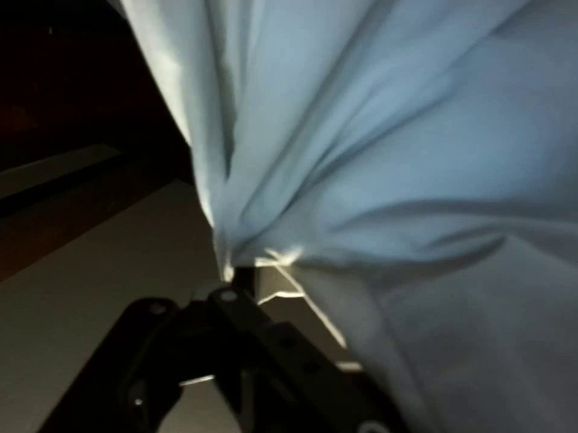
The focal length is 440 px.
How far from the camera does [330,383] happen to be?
3.19 inches

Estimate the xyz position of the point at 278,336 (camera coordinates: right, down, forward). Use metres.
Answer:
(-0.002, 0.026, 0.096)

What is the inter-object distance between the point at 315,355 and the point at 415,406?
0.81 inches

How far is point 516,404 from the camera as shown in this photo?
7.8cm

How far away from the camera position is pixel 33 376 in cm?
101.5

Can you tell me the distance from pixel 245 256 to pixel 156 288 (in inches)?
55.58

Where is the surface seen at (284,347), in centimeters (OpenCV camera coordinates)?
(-0.1, 2.7, 9.3)

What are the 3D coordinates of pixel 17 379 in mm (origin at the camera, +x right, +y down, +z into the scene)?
(-635, 381, 993)

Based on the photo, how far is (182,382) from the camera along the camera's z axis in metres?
0.116

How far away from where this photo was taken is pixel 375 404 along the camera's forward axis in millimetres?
78

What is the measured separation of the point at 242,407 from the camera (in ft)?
0.350

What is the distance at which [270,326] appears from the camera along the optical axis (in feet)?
0.327

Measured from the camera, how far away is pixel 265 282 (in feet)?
0.477

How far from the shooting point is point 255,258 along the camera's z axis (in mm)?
139

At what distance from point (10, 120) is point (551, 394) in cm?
31.5

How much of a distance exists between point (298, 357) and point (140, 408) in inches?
1.31
